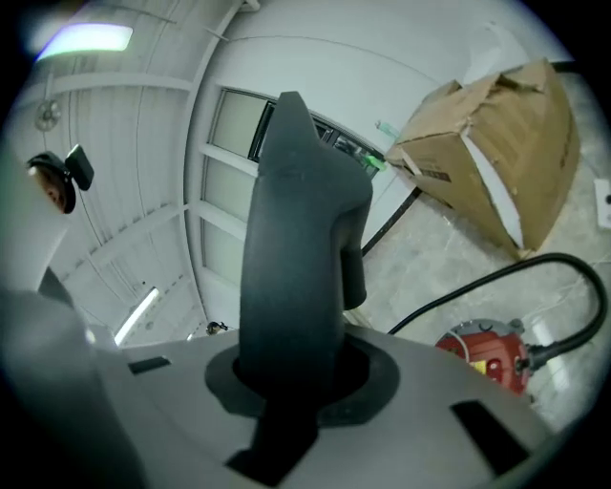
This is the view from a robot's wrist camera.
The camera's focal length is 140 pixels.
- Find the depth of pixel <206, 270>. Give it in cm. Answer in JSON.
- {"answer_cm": 296.8}
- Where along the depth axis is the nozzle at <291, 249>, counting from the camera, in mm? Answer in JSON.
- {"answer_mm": 60}
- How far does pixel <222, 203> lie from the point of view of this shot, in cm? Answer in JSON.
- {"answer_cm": 194.6}
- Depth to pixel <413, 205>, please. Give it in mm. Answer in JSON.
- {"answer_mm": 1226}
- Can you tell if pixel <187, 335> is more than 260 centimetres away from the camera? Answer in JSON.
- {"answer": true}
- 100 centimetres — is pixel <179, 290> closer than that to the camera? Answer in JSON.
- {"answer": false}
